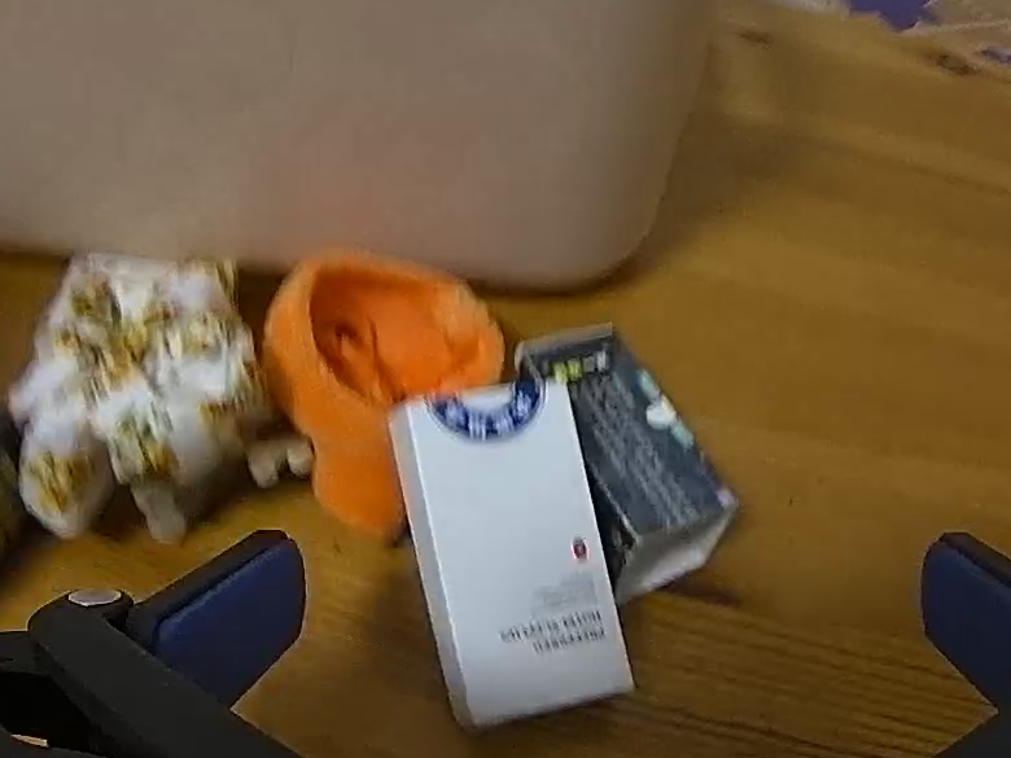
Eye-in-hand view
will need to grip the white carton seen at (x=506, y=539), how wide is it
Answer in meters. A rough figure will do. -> approximately 0.03 m
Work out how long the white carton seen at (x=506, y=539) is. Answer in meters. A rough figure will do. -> approximately 0.06 m
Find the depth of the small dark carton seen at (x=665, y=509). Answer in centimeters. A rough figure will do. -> approximately 18 cm
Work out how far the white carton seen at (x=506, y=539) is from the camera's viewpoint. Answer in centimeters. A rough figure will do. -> approximately 17 cm
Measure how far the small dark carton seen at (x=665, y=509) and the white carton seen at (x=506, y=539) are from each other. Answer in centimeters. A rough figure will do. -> approximately 3 cm
